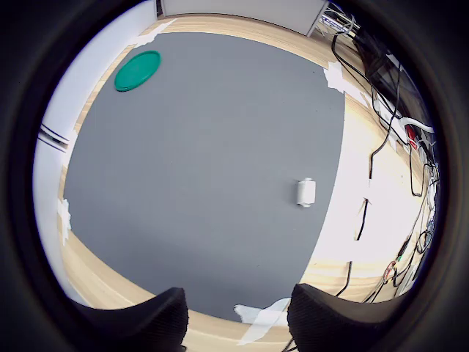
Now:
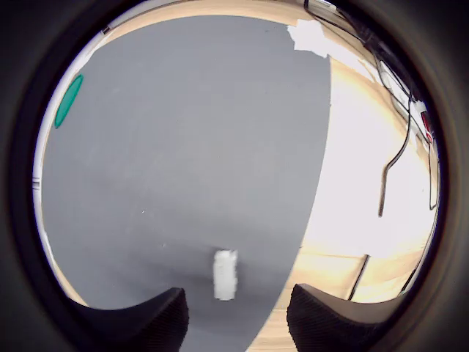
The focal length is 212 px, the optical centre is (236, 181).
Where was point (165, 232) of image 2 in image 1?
[268, 173]
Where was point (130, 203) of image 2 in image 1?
[245, 155]
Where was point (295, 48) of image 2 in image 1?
[328, 86]
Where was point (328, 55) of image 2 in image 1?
[344, 91]
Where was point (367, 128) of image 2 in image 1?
[361, 134]
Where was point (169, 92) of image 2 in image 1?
[268, 97]
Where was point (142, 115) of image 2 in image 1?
[251, 106]
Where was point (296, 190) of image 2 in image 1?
[329, 157]
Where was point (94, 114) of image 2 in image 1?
[199, 93]
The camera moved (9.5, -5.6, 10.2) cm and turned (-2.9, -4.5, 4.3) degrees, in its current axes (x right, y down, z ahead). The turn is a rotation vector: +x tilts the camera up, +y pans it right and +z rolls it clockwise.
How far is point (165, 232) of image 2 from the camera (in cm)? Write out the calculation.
In image 1: (268, 173)
Lens distortion: too large to triangulate
Estimated depth ≈ 12.0 cm
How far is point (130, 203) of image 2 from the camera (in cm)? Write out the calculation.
In image 1: (245, 155)
Lens distortion: too large to triangulate
Estimated depth ≈ 12.2 cm
